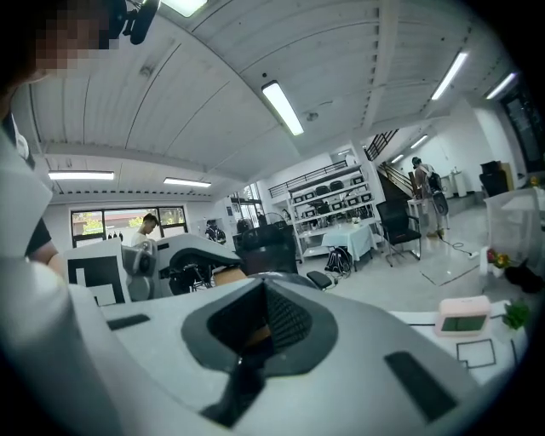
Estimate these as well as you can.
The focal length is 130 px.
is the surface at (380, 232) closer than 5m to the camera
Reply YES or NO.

YES

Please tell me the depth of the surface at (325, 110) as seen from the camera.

around 1.851m

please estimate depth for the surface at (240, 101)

around 1.425m

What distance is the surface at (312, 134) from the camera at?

around 2.611m

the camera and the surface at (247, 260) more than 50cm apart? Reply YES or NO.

YES

